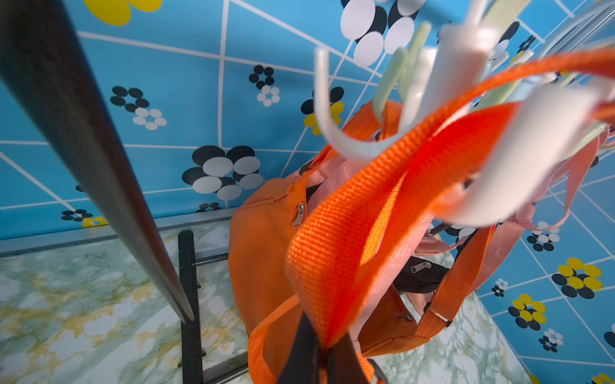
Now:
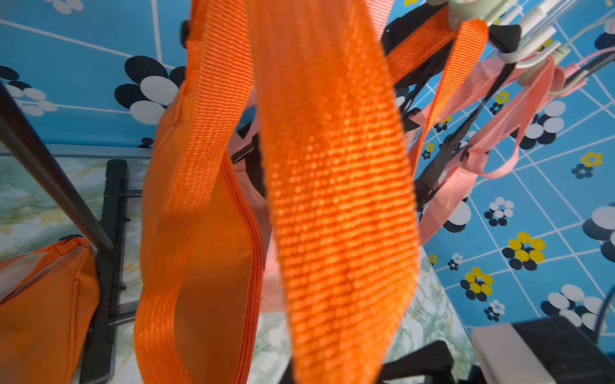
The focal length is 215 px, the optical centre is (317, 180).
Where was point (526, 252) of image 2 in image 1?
[580, 279]
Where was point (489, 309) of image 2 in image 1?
[545, 339]
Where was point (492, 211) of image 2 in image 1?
[535, 236]
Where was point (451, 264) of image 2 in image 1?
[495, 290]
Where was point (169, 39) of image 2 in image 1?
[229, 129]
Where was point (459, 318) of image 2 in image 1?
[511, 347]
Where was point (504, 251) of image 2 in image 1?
[554, 277]
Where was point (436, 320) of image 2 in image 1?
[489, 354]
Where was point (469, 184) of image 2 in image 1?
[517, 234]
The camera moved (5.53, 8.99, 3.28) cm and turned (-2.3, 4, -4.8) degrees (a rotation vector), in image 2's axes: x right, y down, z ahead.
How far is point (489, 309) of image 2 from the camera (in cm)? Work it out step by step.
Match in image 1: (545, 339)
Lens distortion: small, but non-square pixels can throw off triangulation
Estimated depth ≈ 65.2 cm
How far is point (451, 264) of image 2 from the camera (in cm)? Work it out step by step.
Match in image 1: (495, 290)
Lens distortion: small, but non-square pixels can throw off triangulation
Estimated depth ≈ 73.5 cm
